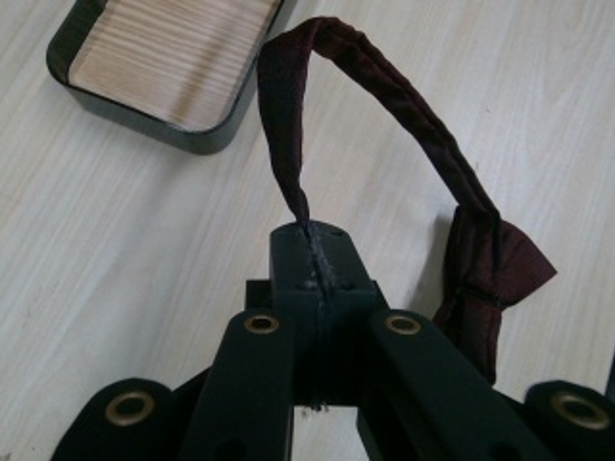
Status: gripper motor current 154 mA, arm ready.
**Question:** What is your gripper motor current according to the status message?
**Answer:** The gripper motor current is 154 mA.

**Question:** Please report the distance between the lens and the bow near 492,279. (in centimetres) Reply in plain English.
**Answer:** I'd say 21.7 centimeters.

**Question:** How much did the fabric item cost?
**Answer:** Can't tell from the photo.

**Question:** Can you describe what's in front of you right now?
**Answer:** My dark gripper is holding one end of a dark maroon fabric strap with a bow on it, above a pale wood-grain surface with part of a dark-rimmed tray nearby.

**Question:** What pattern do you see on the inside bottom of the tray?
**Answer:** It has a striped, wood-grain-like pattern.

